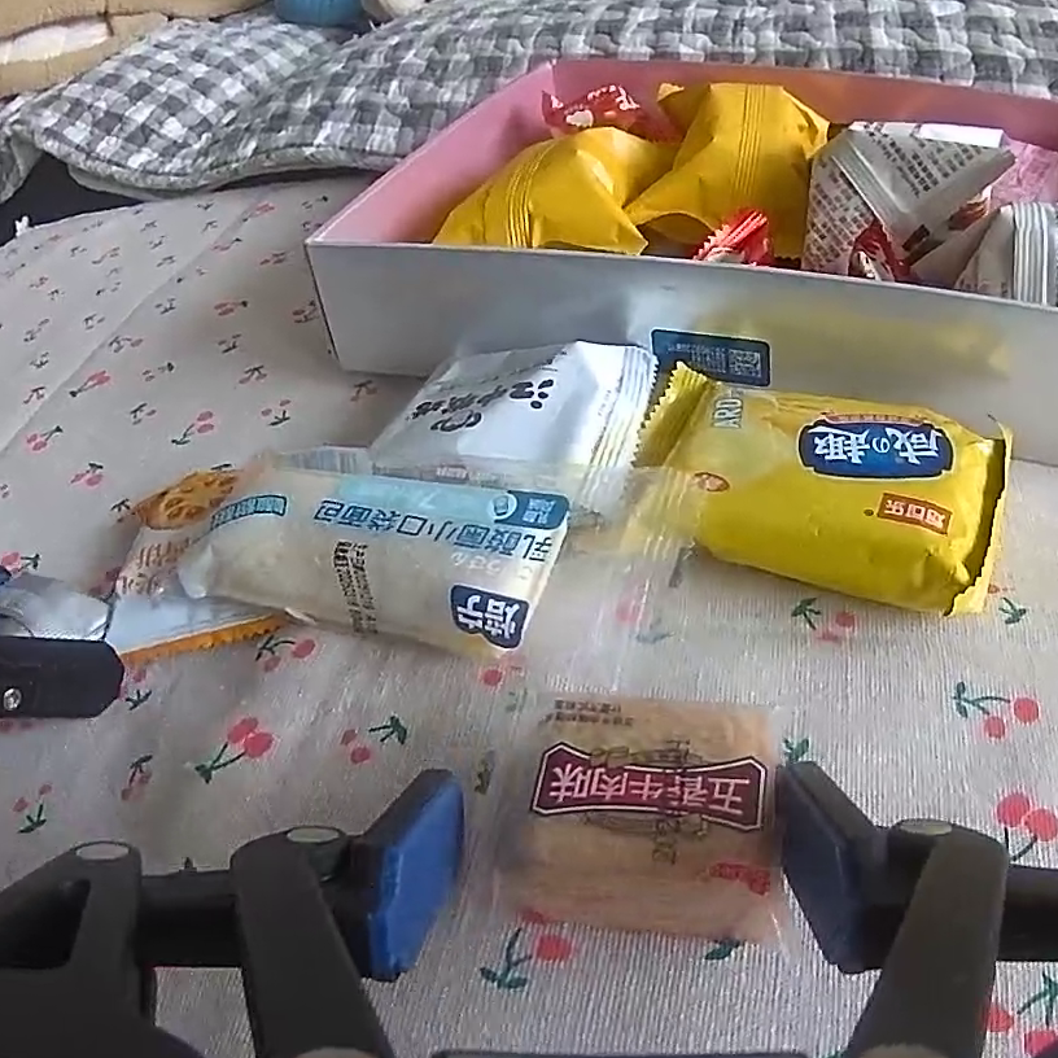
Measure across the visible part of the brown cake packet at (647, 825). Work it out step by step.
Real span ≈ 3.5 cm
Edge pixels: (640, 929), (657, 699)
Span in pixels = √((657 − 640)² + (929 − 699)²) = 231 px
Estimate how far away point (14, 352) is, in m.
0.372
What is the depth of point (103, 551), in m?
0.257
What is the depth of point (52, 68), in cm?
60.5
